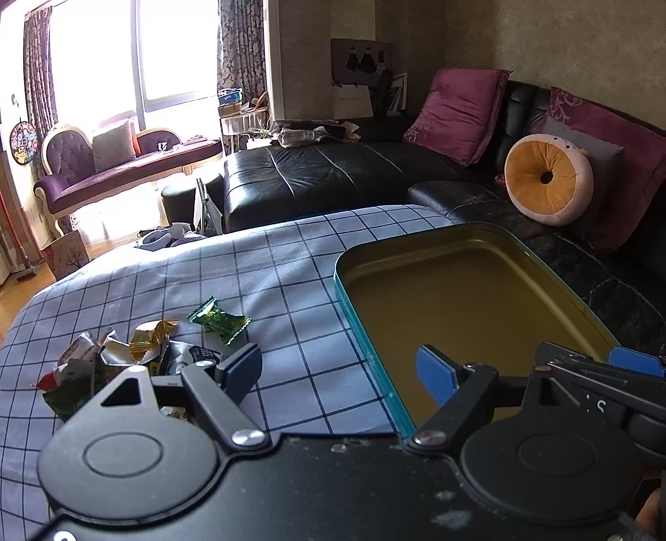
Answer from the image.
> I need to know: is the point at (208, 265) over 0.19 m from the camera?
a: Yes
b: No
a
> I need to know: is the point at (470, 144) over 2 m from the camera?
a: No
b: Yes
a
> I need to know: is the point at (120, 418) over 0.033 m from the camera?
a: Yes
b: No
a
> I need to know: is the point at (463, 341) over 0.4 m from the camera?
a: Yes
b: No
b
> I need to know: is the point at (488, 64) over 0.8 m from the camera?
a: Yes
b: No
a
